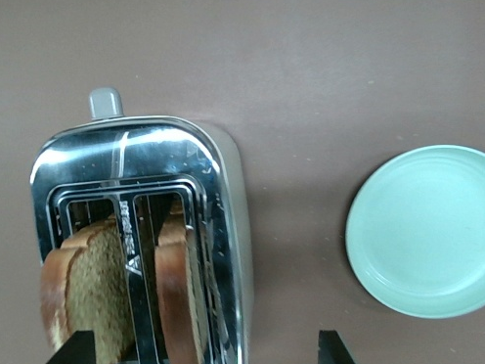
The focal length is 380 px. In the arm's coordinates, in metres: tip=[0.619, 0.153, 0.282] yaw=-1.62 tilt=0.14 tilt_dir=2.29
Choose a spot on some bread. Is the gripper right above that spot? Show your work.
Bread: pixel (180, 289)
Going straight down, the gripper lands at: (234, 247)
Gap right in the image ≈ -0.030 m
Gap up in the image ≈ -0.012 m
Image right, in the arm's axes = (cos(yaw), sin(yaw)) = (cos(-1.62), sin(-1.62)) = (-0.049, -0.999)
Image up, in the arm's axes = (-sin(yaw), cos(yaw)) = (0.999, -0.049)
Move = gap right · image right + gap up · image up = -0.030 · (-0.049, -0.999) + (-0.012) · (0.999, -0.049) = (-0.011, 0.031) m
Target = tip + move = (0.619, 0.153) + (-0.011, 0.031) = (0.608, 0.184) m
Length of the move = √((-0.011)² + 0.031²) = 0.033 m
Lined up (within 0.02 m)? 0.033 ≥ 0.02, so no
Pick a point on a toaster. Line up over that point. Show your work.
Toaster: pixel (116, 165)
Going straight down, the gripper lands at: (234, 247)
Gap right in the image ≈ -0.083 m
Gap up in the image ≈ 0.063 m
Image right, in the arm's axes = (cos(yaw), sin(yaw)) = (cos(-1.62), sin(-1.62)) = (-0.049, -0.999)
Image up, in the arm's axes = (-sin(yaw), cos(yaw)) = (0.999, -0.049)
Move = gap right · image right + gap up · image up = -0.083 · (-0.049, -0.999) + 0.063 · (0.999, -0.049) = (0.067, 0.080) m
Target = tip + move = (0.619, 0.153) + (0.067, 0.080) = (0.686, 0.233) m
Length of the move = √(0.067² + 0.080²) = 0.104 m
Lined up before the move (within 0.02 m)? 0.104 ≥ 0.02, so no
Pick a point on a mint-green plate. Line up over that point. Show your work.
Mint-green plate: pixel (440, 224)
Going straight down, the gripper lands at: (234, 247)
Gap right in the image ≈ 0.223 m
Gap up in the image ≈ -0.029 m, after correcting for the viewing angle (in raw pixels, the point is above the landing spot)
Image right, in the arm's axes = (cos(yaw), sin(yaw)) = (cos(-1.62), sin(-1.62)) = (-0.049, -0.999)
Image up, in the arm's axes = (-sin(yaw), cos(yaw)) = (0.999, -0.049)
Move = gap right · image right + gap up · image up = 0.223 · (-0.049, -0.999) + (-0.029) · (0.999, -0.049) = (-0.040, -0.221) m
Target = tip + move = (0.619, 0.153) + (-0.040, -0.221) = (0.579, -0.068) m
Length of the move = √((-0.040)² + (-0.221)²) = 0.225 m
Lined up before the move (within 0.02 m)? 0.225 ≥ 0.02, so no
